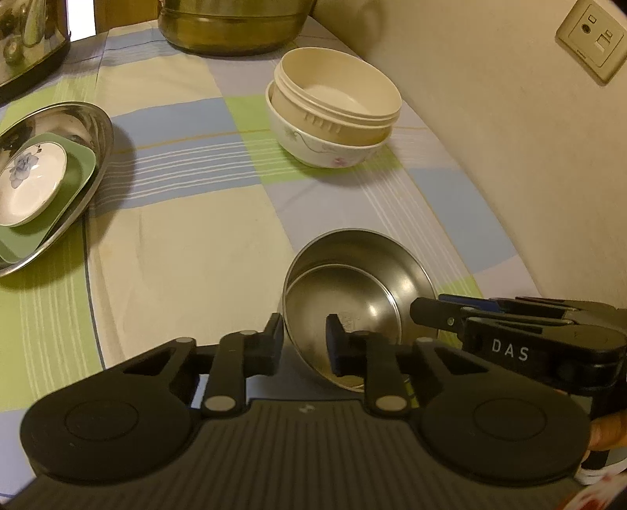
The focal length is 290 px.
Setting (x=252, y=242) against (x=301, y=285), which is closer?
(x=301, y=285)

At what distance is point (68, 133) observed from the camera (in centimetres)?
21.6

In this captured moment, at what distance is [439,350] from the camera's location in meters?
0.086

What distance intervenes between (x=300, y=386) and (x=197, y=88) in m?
0.352

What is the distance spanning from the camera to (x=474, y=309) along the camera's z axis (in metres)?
0.154

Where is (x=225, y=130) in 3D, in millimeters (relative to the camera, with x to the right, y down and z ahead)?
(-87, -127, 288)

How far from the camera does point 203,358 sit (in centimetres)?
9.0

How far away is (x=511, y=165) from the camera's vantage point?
1.009 feet

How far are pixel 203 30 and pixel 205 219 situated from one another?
11.74 inches

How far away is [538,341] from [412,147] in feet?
1.046

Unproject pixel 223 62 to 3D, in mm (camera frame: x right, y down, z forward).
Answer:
(-122, -276, 357)

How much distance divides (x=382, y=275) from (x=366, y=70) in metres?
0.206

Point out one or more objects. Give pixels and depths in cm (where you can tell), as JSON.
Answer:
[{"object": "green dish", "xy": [78, 175], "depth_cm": 21.0}, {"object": "small floral saucer", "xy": [28, 183]}, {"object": "steel bowl", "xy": [353, 297], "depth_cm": 21.8}, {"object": "floral bowl", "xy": [325, 152], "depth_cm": 23.3}, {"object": "cream bowl", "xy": [337, 94], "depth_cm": 28.6}, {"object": "socket", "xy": [592, 39]}]

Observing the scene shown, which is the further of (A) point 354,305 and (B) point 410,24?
(B) point 410,24

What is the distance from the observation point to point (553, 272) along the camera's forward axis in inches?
11.16

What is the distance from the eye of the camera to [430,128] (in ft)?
1.349

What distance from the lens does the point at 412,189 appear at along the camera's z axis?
0.317 m

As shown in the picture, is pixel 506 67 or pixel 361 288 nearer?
pixel 361 288
